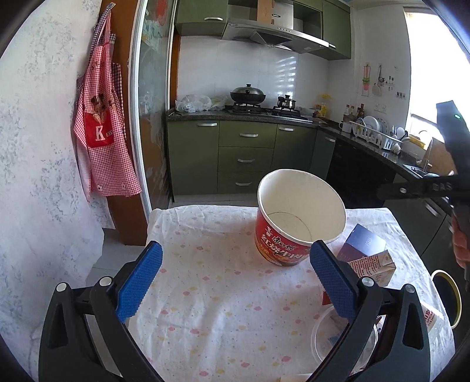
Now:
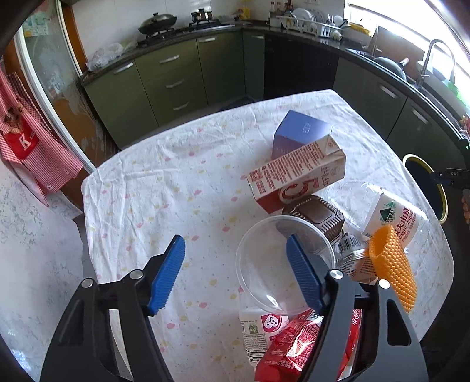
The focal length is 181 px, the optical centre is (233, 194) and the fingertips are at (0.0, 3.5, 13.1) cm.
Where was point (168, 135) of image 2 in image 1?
[253, 213]
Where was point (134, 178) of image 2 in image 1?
[213, 236]
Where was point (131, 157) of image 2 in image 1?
[215, 216]
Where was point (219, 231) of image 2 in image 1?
[280, 309]
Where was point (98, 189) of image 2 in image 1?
[172, 228]
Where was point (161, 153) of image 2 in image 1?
[244, 226]
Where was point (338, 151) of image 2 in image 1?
[391, 263]
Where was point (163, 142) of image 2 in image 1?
[249, 217]
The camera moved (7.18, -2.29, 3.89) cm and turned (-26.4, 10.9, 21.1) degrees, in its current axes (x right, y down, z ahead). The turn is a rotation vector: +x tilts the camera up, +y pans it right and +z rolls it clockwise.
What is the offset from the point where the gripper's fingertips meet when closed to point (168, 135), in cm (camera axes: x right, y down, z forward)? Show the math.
In image 1: (253, 213)
Lens distortion: too large to triangulate
Estimated depth: about 30.0 cm
Right of the camera: about -11.7 cm
Down from the camera: about -10.5 cm
Offset = (right, down, depth) - fingertips = (-11.7, -10.5, 30.0) - (0.0, 3.5, 13.1) = (-11.7, -14.0, 16.9) cm
Would the fingertips close on that exact spot? no
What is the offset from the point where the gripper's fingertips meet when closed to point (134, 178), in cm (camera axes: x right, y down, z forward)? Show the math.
In image 1: (213, 236)
Lens distortion: too large to triangulate
Estimated depth: about 26.9 cm
Right of the camera: about -16.3 cm
Down from the camera: about -2.6 cm
Offset = (right, down, depth) - fingertips = (-16.3, -2.6, 26.9) - (0.0, 3.5, 13.1) = (-16.3, -6.1, 13.8) cm
Would the fingertips close on that exact spot? no
